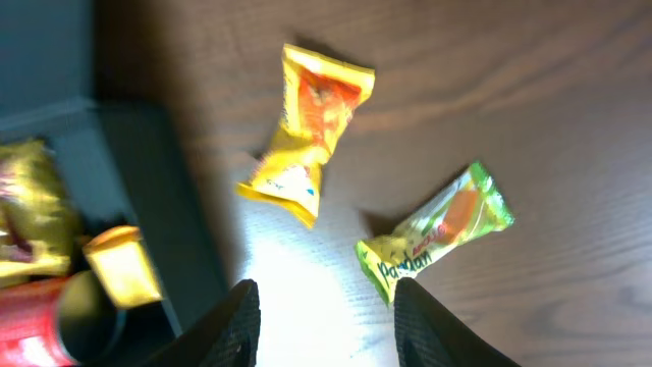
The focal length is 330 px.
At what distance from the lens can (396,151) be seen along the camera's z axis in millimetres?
262

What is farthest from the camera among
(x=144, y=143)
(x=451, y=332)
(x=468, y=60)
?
(x=468, y=60)

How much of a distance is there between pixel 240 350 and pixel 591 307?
0.34 m

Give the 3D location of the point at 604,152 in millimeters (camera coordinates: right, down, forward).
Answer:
(224, -24, 260)

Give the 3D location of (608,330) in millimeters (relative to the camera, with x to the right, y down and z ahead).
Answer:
(259, 135, 297)

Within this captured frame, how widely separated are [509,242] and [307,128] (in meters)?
0.20

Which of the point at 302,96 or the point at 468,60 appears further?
the point at 468,60

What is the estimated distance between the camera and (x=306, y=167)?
0.752 ft

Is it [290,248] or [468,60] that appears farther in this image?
[290,248]

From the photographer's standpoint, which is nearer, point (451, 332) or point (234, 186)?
point (451, 332)

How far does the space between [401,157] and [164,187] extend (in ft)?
0.58

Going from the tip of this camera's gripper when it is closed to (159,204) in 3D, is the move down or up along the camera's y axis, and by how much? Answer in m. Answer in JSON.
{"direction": "up", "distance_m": 0.020}

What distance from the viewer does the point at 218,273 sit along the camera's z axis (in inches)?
10.80

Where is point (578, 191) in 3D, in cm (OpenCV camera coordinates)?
(20.9, 0.7, 26.8)

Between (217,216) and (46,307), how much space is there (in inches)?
5.05

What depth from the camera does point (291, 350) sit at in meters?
0.30

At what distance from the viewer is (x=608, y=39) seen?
0.24 metres

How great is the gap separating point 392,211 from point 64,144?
0.27 m

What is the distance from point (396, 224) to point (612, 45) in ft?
0.68

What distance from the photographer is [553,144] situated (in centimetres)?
25.9

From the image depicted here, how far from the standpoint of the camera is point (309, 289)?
29.0cm

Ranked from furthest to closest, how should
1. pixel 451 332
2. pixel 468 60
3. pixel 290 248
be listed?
pixel 290 248 > pixel 468 60 > pixel 451 332

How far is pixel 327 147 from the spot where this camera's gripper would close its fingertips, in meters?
0.15

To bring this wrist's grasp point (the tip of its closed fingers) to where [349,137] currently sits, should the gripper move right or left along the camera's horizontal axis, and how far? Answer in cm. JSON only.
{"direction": "right", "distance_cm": 2.1}

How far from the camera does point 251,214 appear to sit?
27.4 cm

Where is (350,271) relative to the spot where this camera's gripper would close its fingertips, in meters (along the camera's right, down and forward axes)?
(0.024, 0.042, 0.191)

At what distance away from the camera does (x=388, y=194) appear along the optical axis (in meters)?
0.27
